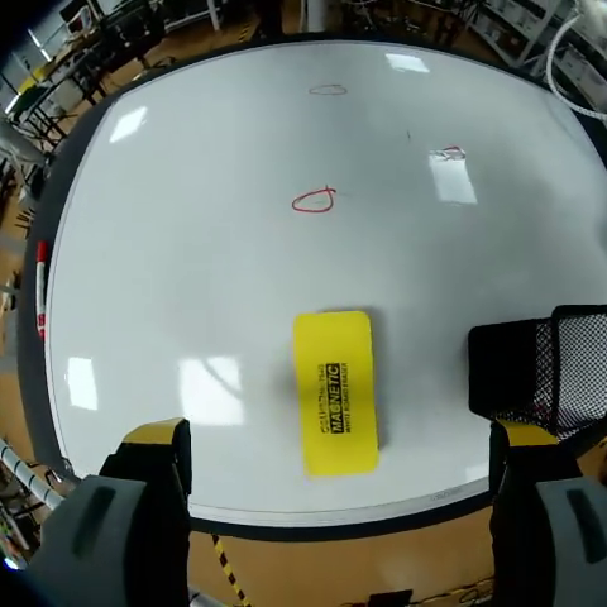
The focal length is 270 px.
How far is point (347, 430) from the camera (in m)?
0.16
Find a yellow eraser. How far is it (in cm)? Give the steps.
Position in the image: (331, 340)
Endpoints: (299, 396), (373, 391)
Size in pixels = sqrt((373 - 299)**2 + (396 - 391)**2) = 74 px
Actual size ~ 4.7 cm
Depth = focal length * actual size / size in pixels = 270 * 4.7 / 74 = 17.1 cm
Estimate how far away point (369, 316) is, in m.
0.19
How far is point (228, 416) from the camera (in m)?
0.18
